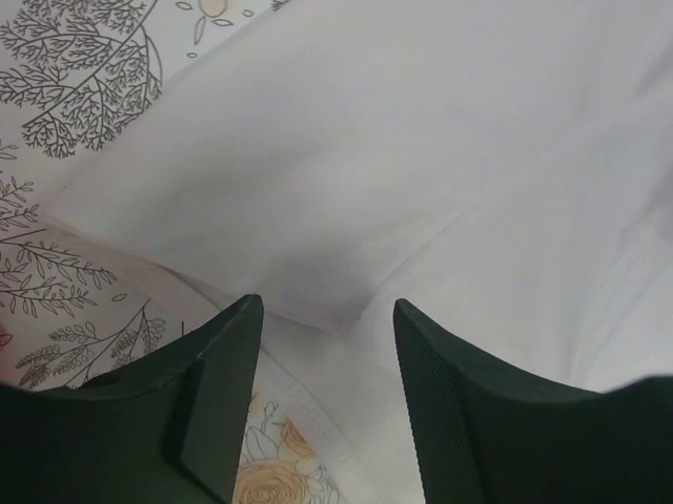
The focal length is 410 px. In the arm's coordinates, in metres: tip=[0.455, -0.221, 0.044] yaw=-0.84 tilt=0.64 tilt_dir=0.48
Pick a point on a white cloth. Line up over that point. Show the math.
White cloth: at (461, 156)
Where the gripper would land: (315, 285)
Error right in the picture ~ 0.059 m
Error up in the picture ~ 0.052 m
Picture right, in the arm's axes = (cos(yaw), sin(yaw)) = (cos(-0.84), sin(-0.84)) = (0.667, -0.745)
Picture up, in the arm's axes = (-sin(yaw), cos(yaw)) = (0.745, 0.667)
Move = error right * picture right + error up * picture up = 0.059 * (0.667, -0.745) + 0.052 * (0.745, 0.667) = (0.078, -0.009) m
Goal = tip + move = (0.455, -0.221) + (0.078, -0.009) = (0.533, -0.230) m
Length of the move = sqrt(0.078**2 + (-0.009)**2) = 0.079 m
Lined up to begin with (within 0.02 m)? 0.079 >= 0.02, so no
